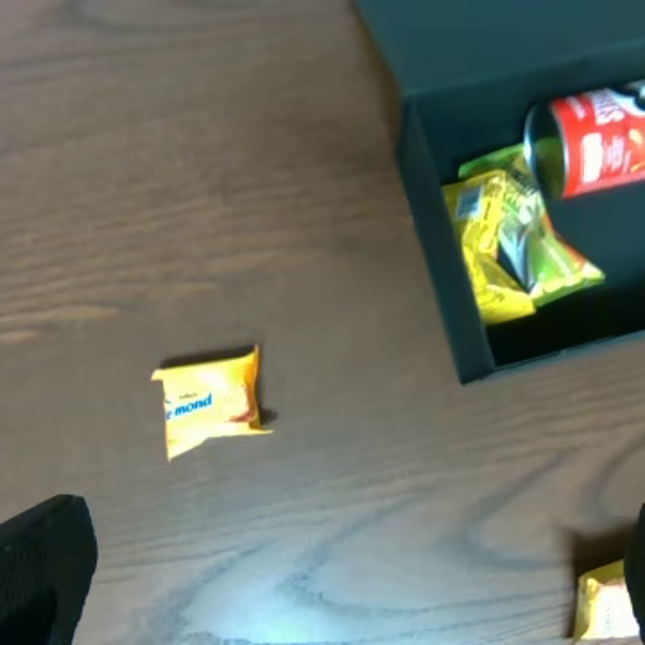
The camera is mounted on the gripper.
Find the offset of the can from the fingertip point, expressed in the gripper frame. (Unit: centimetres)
Right by 16.3 cm / up by 1.6 cm / forward by 31.4 cm

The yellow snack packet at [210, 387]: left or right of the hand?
Left

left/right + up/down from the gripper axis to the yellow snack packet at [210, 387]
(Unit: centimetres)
Left by 9.5 cm / down by 13.5 cm

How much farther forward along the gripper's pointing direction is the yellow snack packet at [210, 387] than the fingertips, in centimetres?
25.5 cm

